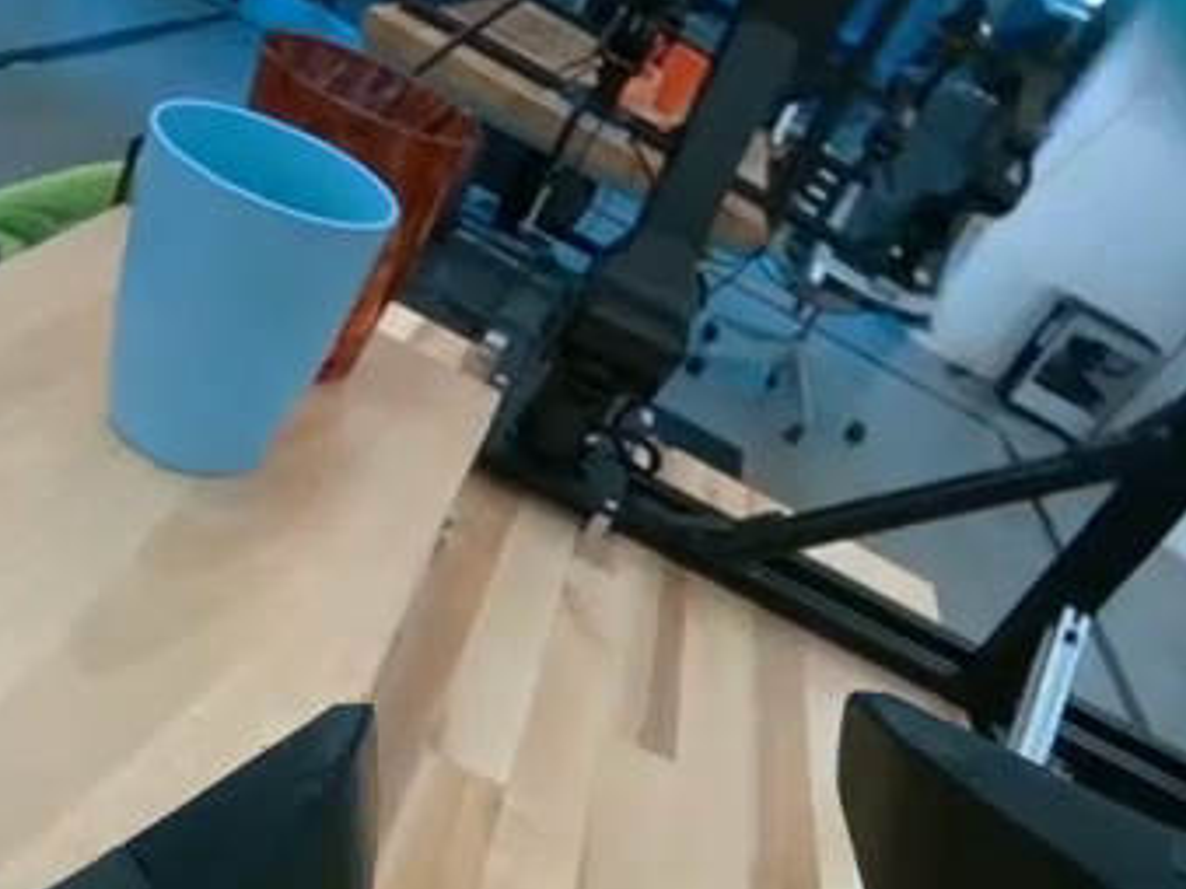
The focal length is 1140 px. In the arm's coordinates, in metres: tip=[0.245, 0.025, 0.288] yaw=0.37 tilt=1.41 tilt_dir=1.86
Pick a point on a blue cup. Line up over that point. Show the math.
Blue cup: at (260, 208)
Spot straight below the gripper: below the image
Offset right in the image: about -0.068 m
Offset up in the image: about 0.242 m
Image right, in the arm's axes = (cos(yaw), sin(yaw)) = (cos(0.37), sin(0.37)) = (0.932, 0.362)
Image up, in the arm's axes = (-sin(yaw), cos(yaw)) = (-0.362, 0.932)
Move = offset right * image right + offset up * image up = -0.068 * (0.932, 0.362) + 0.242 * (-0.362, 0.932) = (-0.151, 0.201) m
Target = tip + move = (0.245, 0.025) + (-0.151, 0.201) = (0.094, 0.226) m
Distance to move = sqrt((-0.151)^2 + 0.201^2) = 0.251 m
Lined up before moving (within 0.02 m)? 0.251 >= 0.02, so no
